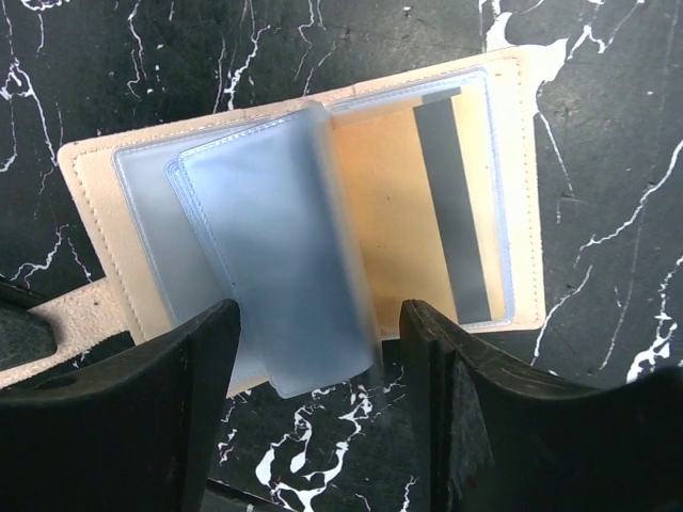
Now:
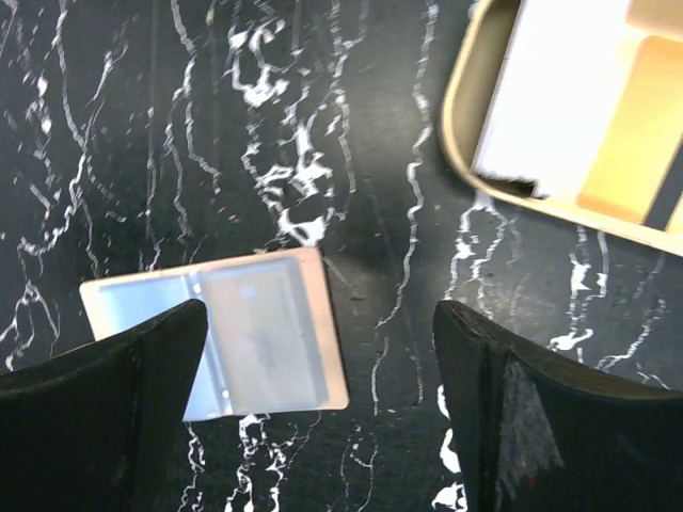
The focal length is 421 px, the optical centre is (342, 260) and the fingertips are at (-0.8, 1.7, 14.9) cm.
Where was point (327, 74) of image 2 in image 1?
out of view
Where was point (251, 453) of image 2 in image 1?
[323, 393]
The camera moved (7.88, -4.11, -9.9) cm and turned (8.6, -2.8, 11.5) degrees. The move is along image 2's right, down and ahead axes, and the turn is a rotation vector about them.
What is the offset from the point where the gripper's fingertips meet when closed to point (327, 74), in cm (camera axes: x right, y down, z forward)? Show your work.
Same point in image 1: out of view, so can't triangulate
Depth by eye ≈ 22.6 cm
Right of the camera = (x − centre x) × depth / focal length = (327 − 342) × 22.6 / 421 = -0.8 cm
Down from the camera = (y − centre y) × depth / focal length = (74 − 260) × 22.6 / 421 = -10.0 cm
From the fingertips = (right, down, depth) − fingertips = (-0.8, -10.0, 22.6) − (-0.8, 1.7, 14.9) = (0.0, -11.7, 7.7) cm
Would the fingertips close on that exact spot? no
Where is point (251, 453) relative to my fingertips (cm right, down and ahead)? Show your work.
Same point in image 1: (323, 393)
Lens distortion: small
Corrected for the turn = (323, 393) rotated by (-8.6, 2.8, -11.5) degrees = (378, 465)
Disparity in x = 378 − 251 = 127 px
Pixels from centre = 378 − 342 = 36 px
Depth = (focal length × move right − pixels from centre × move ahead) / disparity = (421 × 7.88 − 36 × (-9.9)) / 127 = (3317.48 − (-356.4)) / 127 = 3673.88 / 127 = 28.9 cm
Right of the camera ≈ -6.3 cm
Down from the camera ≈ 13.5 cm
From the fingertips = (right, down, depth) − fingertips = (-6.3, 13.5, 28.9) − (-0.8, 1.7, 14.9) = (-5.5, 11.8, 14.0) cm
Would the fingertips close on that exact spot? no
